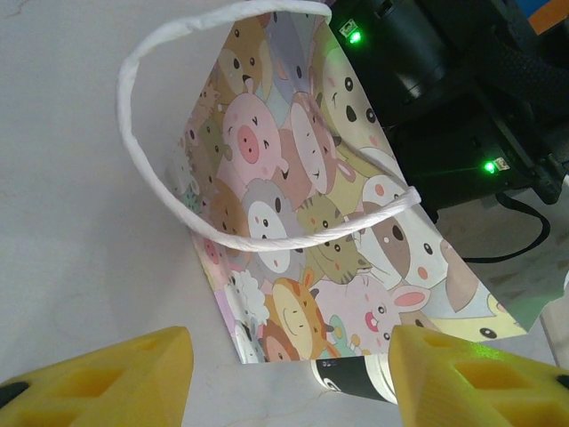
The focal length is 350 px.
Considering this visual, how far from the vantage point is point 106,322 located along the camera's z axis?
284mm

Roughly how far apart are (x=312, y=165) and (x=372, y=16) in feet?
0.222

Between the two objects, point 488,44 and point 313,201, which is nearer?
point 488,44

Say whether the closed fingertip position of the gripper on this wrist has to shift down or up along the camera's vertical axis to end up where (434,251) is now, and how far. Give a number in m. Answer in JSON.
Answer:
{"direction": "up", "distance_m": 0.020}

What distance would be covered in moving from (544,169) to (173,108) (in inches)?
14.21

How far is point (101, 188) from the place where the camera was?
12.63 inches

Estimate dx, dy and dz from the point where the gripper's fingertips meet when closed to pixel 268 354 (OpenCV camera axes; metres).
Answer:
(-0.015, 0.080, 0.189)

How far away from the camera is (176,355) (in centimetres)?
8.2

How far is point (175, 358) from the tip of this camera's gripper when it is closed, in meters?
0.030

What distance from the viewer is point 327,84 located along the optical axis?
147mm

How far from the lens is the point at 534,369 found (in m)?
0.066

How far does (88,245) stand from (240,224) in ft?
0.478

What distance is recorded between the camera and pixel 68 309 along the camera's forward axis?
273 mm

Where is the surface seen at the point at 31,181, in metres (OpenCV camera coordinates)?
(-0.213, -0.026, 0.290)

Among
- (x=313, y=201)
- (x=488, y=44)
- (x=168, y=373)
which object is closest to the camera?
(x=168, y=373)

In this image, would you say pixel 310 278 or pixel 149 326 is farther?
pixel 149 326

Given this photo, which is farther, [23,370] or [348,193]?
[23,370]

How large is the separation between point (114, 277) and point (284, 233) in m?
0.178

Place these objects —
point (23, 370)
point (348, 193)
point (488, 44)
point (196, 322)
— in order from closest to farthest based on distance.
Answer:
point (488, 44) → point (348, 193) → point (23, 370) → point (196, 322)

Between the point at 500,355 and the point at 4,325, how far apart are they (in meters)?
0.307

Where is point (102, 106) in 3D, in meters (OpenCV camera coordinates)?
(-0.184, -0.108, 0.350)

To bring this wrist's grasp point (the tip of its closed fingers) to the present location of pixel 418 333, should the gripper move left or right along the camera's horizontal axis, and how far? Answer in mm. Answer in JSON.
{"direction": "right", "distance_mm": 31}

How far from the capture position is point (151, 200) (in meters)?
0.343

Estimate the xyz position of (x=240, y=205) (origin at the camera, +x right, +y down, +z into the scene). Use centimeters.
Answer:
(-3.1, -0.5, 24.3)

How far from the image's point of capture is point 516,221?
0.742 feet

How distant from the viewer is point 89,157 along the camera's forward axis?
325 millimetres

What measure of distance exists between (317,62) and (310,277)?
0.114 meters
